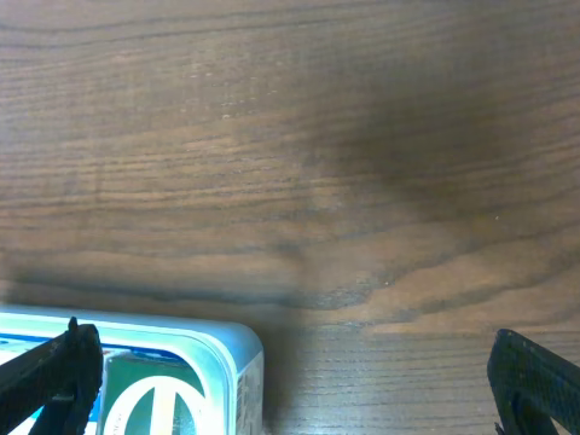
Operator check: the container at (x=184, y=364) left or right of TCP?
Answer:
Confirmed: left.
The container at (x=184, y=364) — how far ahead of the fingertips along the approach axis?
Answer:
2.4 in.
